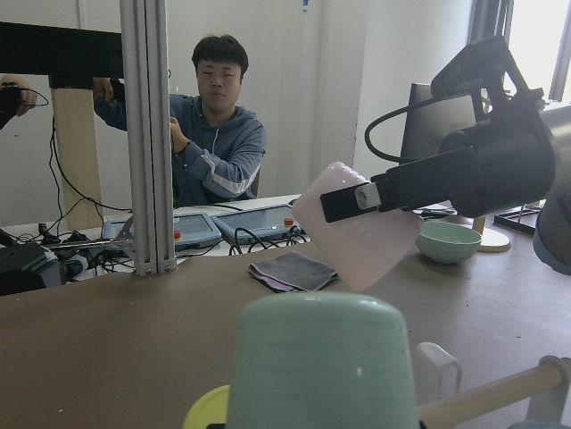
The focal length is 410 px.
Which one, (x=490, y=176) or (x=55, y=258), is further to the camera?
(x=55, y=258)

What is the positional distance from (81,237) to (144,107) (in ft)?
1.627

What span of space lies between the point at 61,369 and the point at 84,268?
0.510 meters

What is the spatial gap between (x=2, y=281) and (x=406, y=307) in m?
0.647

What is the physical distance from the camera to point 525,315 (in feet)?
2.130

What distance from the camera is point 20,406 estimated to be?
0.422 metres

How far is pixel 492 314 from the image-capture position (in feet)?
2.133

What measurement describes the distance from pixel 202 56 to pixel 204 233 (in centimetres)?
64.8

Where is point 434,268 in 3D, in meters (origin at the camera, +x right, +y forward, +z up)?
(0.287, 0.806, -0.100)

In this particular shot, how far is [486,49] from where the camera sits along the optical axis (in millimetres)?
310

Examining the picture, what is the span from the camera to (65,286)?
668mm

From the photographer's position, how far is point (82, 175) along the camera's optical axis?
3.849ft

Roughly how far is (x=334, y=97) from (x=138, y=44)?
207.7 cm

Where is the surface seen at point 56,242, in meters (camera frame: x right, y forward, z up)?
(-0.536, 0.970, -0.060)

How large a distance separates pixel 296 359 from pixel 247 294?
1.897 feet

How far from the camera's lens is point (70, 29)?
1066mm

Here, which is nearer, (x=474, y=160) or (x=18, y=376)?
(x=474, y=160)

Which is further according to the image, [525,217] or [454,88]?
[525,217]

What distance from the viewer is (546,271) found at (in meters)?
0.816

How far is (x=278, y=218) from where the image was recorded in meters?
1.295

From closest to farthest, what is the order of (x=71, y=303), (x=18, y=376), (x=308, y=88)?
(x=18, y=376)
(x=71, y=303)
(x=308, y=88)

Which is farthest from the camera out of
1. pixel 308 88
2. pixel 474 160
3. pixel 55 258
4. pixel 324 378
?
pixel 308 88

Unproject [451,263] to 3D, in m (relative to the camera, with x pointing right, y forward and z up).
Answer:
(0.332, 0.831, -0.093)
